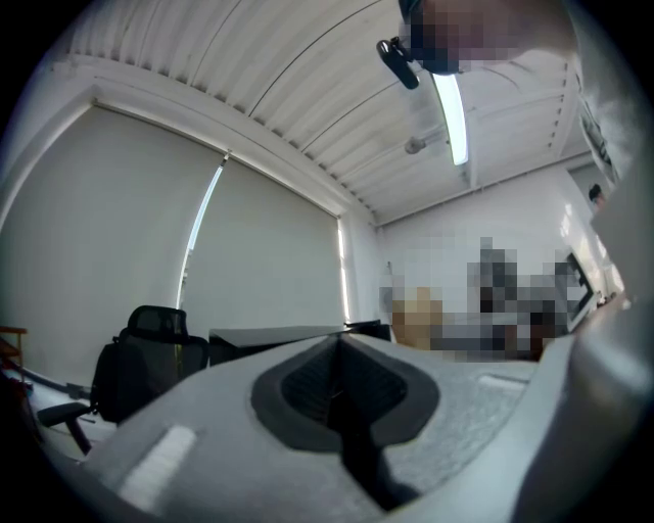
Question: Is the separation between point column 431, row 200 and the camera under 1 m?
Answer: No

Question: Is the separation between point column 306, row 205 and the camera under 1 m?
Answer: No

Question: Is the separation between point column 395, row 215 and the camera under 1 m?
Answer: No

